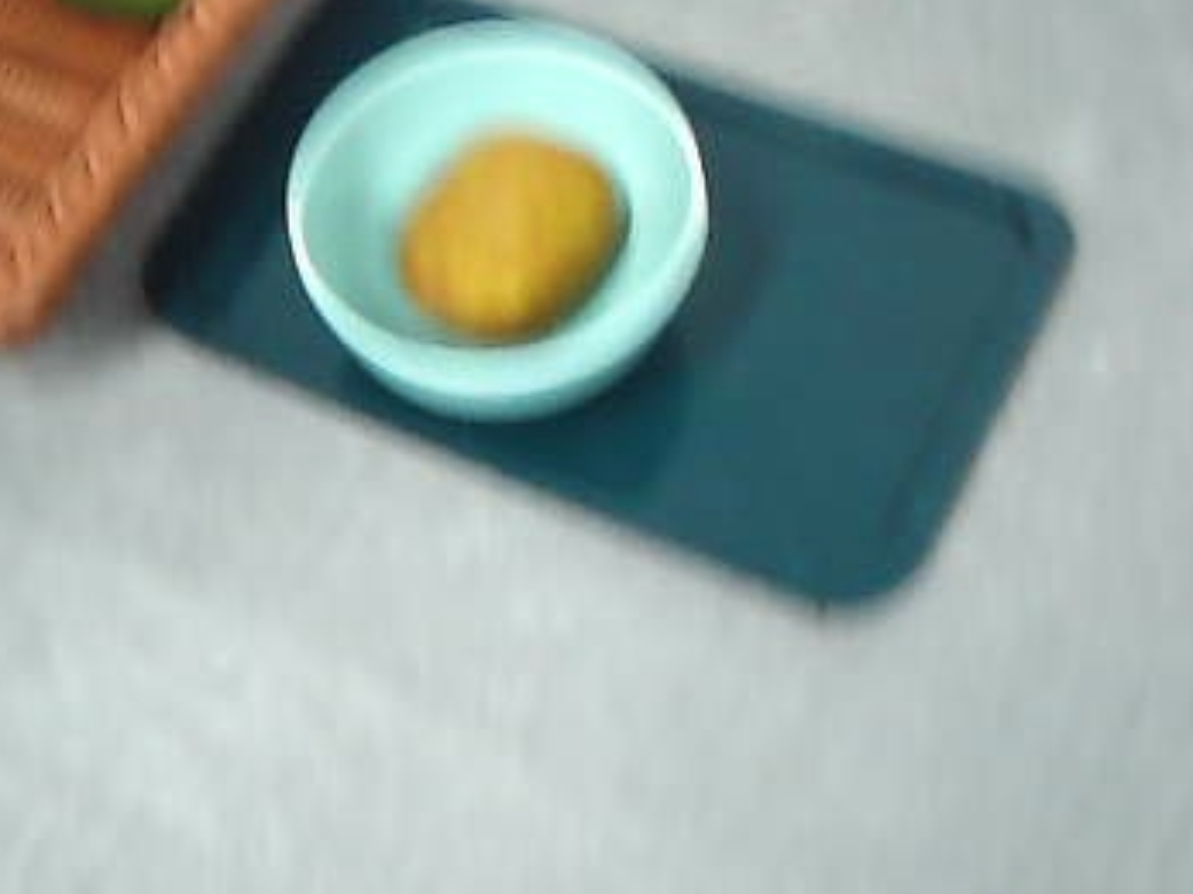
So in this shot, is the round mint-green ceramic bowl @ (383, 135) right or left of the dark rectangular plate @ (795, 434)? Format: JSON -> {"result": "left"}
Is the round mint-green ceramic bowl @ (383, 135) under 30 centimetres wide? Format: JSON -> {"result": true}
Answer up or down. In the frame, which way is the round mint-green ceramic bowl @ (383, 135) from the dark rectangular plate @ (795, 434)? Format: JSON -> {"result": "up"}
